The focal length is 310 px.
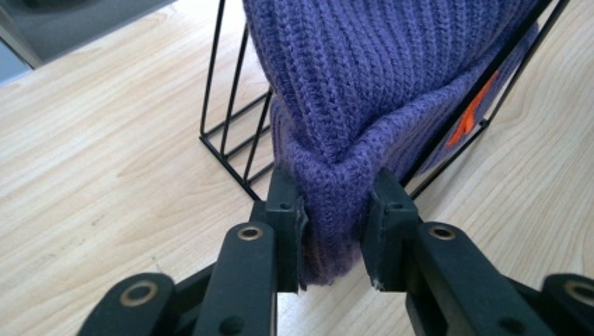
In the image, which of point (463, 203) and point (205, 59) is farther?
point (205, 59)

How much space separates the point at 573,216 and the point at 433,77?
21.3cm

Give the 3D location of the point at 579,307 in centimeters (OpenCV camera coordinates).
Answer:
(4.7, 2.3, 5.0)

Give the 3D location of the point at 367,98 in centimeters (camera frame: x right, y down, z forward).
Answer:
(1.8, -1.8, 7.8)

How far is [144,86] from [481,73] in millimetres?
297

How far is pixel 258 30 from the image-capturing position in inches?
2.80

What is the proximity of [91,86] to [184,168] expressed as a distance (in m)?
0.150

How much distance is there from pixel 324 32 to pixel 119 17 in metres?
1.607

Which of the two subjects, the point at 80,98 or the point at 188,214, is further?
the point at 80,98

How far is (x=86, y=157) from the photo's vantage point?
0.260 m

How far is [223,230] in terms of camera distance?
8.77 inches

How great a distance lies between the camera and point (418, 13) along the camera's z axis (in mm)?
82

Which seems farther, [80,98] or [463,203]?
[80,98]

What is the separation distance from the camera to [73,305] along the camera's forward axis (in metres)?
0.202

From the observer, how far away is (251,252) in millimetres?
63

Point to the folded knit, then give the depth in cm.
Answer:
[335,203], 8.0 cm

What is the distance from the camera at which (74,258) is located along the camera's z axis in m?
0.217

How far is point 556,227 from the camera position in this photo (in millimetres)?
212
